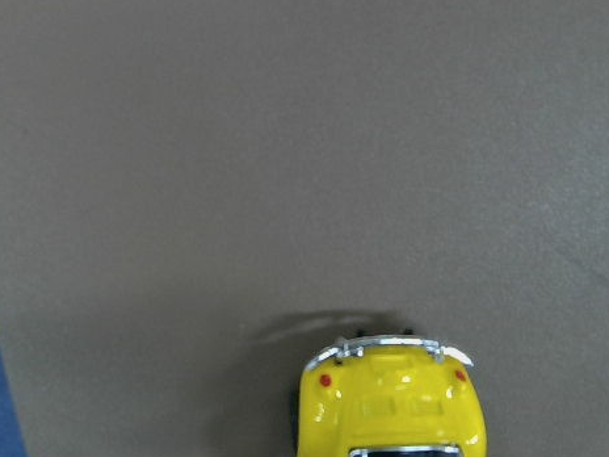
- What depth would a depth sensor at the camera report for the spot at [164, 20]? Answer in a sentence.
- Its depth is about 0.144 metres.
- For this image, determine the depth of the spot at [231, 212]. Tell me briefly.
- 0.156 metres.
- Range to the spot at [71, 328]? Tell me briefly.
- Close to 0.159 metres.
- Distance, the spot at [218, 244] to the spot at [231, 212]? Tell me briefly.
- Roughly 0.009 metres.
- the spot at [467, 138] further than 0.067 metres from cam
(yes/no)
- yes
